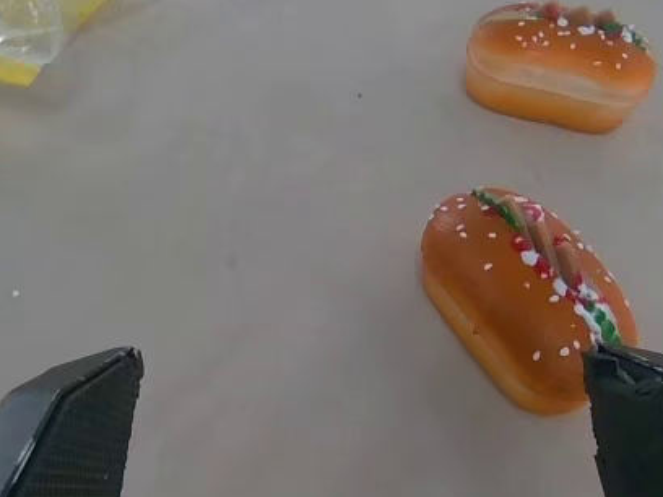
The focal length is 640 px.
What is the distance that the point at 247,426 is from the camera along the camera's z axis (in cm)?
18.2

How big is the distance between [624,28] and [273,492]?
0.766 ft

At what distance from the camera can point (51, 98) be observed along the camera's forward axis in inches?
10.67

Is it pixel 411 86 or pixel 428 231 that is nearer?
pixel 428 231

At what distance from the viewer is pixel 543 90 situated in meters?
0.27

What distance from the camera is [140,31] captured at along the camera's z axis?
0.31 meters

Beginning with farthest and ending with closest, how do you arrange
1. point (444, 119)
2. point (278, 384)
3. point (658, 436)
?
point (444, 119) > point (278, 384) > point (658, 436)

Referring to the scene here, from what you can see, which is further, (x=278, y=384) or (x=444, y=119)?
(x=444, y=119)

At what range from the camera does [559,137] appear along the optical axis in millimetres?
288

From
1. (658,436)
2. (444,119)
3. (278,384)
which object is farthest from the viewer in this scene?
(444,119)

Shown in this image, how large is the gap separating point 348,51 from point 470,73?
2.51 inches

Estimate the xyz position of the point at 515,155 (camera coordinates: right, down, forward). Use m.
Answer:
(0.077, -0.039, 0.277)

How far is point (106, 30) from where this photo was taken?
1.003 ft

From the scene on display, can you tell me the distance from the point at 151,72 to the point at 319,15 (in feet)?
0.31

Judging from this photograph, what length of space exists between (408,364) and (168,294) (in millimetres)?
82

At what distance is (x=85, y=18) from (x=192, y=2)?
2.11 inches

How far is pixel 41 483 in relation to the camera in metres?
0.06

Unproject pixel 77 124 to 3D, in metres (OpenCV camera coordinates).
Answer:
(-0.105, -0.051, 0.263)

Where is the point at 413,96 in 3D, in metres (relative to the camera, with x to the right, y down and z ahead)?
(0.037, -0.068, 0.297)

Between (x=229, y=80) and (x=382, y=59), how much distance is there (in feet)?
0.24

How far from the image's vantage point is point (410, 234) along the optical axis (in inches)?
9.50

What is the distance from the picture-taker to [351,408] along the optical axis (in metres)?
0.19

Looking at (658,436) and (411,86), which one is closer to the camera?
(658,436)
